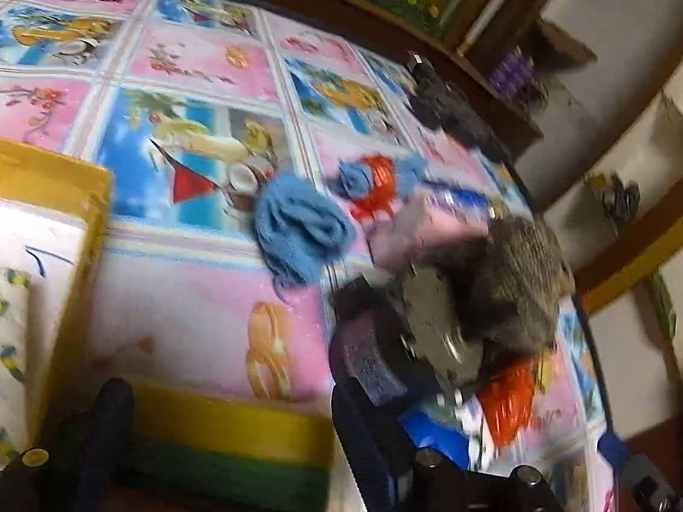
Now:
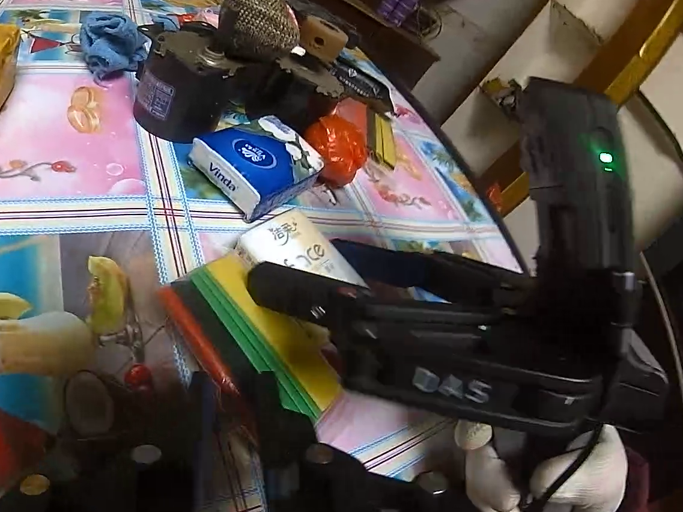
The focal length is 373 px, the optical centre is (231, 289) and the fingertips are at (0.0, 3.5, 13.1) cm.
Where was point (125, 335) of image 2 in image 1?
out of view
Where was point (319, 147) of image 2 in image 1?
[496, 433]
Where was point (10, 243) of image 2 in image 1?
out of view
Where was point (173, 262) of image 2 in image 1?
out of view
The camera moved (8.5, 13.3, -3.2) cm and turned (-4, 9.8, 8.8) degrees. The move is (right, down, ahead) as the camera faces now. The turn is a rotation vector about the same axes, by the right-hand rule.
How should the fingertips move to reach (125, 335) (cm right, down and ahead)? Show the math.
Same point in image 1: out of view, so can't triangulate
Estimated depth ≈ 14.7 cm
Right of the camera ≈ -4.3 cm
Down from the camera ≈ 1.9 cm
From the fingertips = (right, down, depth) - fingertips = (-4.3, 1.9, 14.7) - (0.0, 3.5, 13.1) = (-4.3, -1.6, 1.6) cm
If I closed now, would that point be between the fingertips? no
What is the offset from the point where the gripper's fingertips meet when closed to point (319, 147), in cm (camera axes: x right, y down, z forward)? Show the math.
Same point in image 1: (496, 433)
Lens distortion: too large to triangulate
Estimated depth ≈ 22.9 cm
Right of the camera ≈ 5.8 cm
Down from the camera ≈ -9.3 cm
From the fingertips = (right, down, depth) - fingertips = (5.8, -9.3, 22.9) - (0.0, 3.5, 13.1) = (5.8, -12.8, 9.8) cm
If I closed now, would that point be between the fingertips? no
